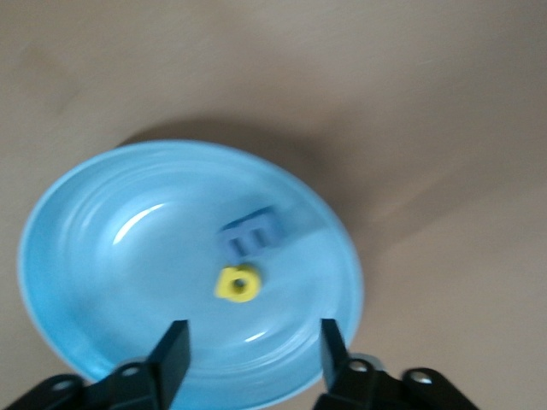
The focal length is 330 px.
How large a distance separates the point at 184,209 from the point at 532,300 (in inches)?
9.27

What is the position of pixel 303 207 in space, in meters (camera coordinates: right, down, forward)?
(0.015, 0.000, 0.184)

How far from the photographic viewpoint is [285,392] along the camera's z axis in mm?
230

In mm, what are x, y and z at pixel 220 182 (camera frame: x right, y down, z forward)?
(-31, -15, 183)

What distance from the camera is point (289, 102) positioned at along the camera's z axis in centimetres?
17.2

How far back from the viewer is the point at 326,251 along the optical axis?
19.5cm

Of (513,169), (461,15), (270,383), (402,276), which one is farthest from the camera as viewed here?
(270,383)

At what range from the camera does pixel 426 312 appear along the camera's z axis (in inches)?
8.87

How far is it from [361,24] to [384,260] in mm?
135

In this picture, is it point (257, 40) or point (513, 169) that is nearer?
point (257, 40)

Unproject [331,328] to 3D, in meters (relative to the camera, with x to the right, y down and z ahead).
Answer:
(0.024, 0.053, 0.145)

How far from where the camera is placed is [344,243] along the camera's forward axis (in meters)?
0.180

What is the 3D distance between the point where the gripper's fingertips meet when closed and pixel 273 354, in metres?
0.079

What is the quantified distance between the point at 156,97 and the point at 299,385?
0.664 ft

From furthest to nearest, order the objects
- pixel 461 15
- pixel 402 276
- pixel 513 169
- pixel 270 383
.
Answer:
pixel 270 383 → pixel 402 276 → pixel 513 169 → pixel 461 15

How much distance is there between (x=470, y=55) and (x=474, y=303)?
0.515ft

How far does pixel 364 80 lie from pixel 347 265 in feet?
0.326

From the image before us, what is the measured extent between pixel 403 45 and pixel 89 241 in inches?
8.04

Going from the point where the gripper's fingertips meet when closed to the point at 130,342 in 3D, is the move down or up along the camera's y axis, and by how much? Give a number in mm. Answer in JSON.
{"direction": "down", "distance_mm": 31}

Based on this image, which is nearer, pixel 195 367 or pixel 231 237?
pixel 231 237

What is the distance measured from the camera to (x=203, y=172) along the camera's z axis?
179 millimetres

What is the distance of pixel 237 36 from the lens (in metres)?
0.160

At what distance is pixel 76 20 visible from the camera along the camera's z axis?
0.158 metres

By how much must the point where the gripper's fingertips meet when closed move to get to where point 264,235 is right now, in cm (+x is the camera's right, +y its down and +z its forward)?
(0.4, -4.7, 3.0)

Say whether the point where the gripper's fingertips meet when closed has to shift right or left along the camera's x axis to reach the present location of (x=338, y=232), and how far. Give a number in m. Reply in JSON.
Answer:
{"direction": "right", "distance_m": 0.044}

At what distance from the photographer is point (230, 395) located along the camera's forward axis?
23.9 centimetres

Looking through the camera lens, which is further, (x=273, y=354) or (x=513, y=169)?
(x=273, y=354)
